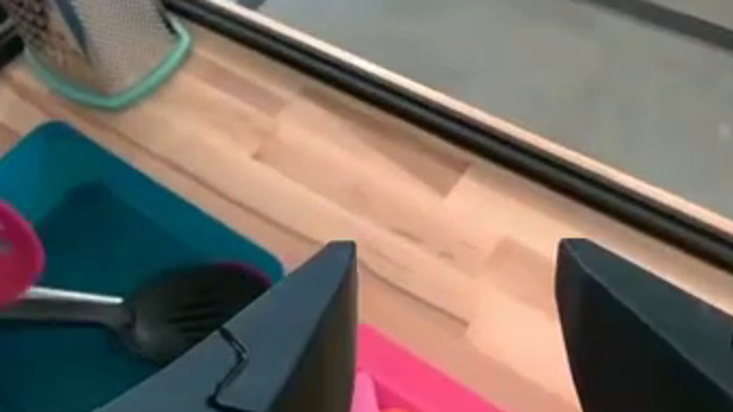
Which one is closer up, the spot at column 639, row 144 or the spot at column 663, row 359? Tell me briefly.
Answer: Closer: the spot at column 663, row 359
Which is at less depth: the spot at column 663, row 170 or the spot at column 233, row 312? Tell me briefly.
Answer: Should be the spot at column 233, row 312.
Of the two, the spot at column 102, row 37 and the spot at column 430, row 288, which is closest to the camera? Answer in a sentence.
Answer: The nearer one is the spot at column 430, row 288.
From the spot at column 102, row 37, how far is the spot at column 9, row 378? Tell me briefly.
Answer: About 27.9cm.
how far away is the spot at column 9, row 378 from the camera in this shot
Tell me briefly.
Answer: 51.9cm from the camera.
